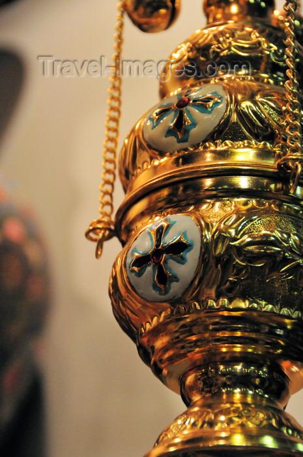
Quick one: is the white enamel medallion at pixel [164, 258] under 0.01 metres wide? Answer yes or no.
No
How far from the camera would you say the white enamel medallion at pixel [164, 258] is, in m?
0.325
